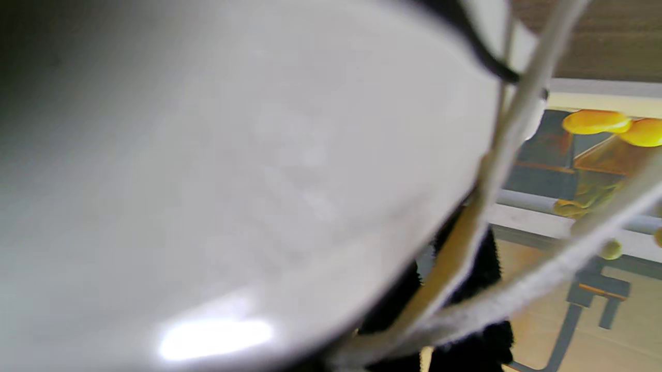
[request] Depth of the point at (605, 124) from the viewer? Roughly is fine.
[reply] Roughly 28 centimeters
